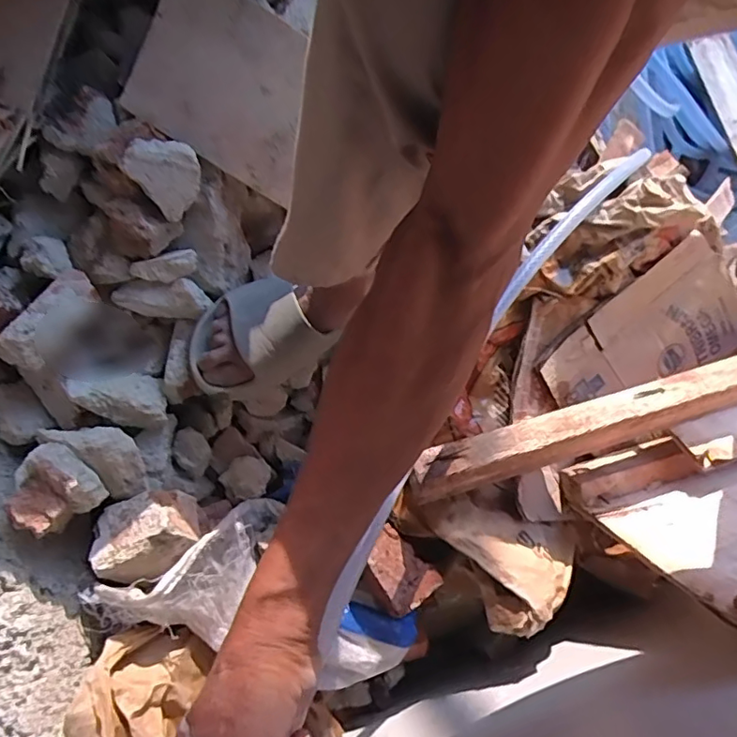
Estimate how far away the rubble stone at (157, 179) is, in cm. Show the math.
Edge pixels: (133, 139), (192, 204)
Real size ≈ 9.0 cm
Size in the image = √((192 − 133)² + (204 − 139)²) = 88 px
Focal length ≈ 550 px
Depth = focal length × real size ÷ size in the image = 550 × 9.0 ÷ 88 = 56.2 cm
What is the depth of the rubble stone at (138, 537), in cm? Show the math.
Edge pixels: (95, 536), (201, 536)
Real size ≈ 11.2 cm
Size in the image = 201 − 95 = 106 px
Depth = focal length × real size ÷ size in the image = 550 × 11.2 ÷ 106 = 58.1 cm
